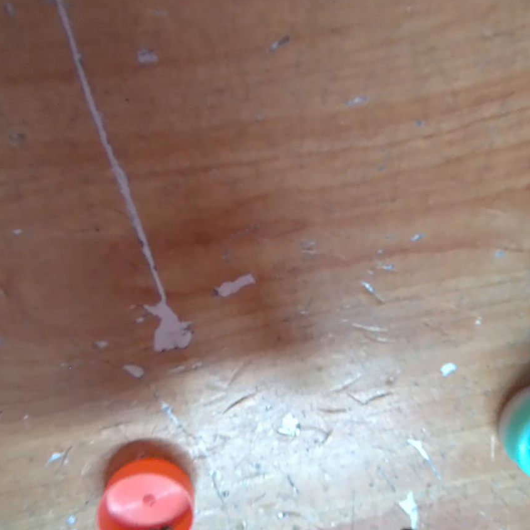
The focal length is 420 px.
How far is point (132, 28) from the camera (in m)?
0.09
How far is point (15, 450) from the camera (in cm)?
11.4
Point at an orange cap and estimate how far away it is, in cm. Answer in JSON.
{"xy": [150, 490], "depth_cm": 11.9}
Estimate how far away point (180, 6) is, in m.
0.09
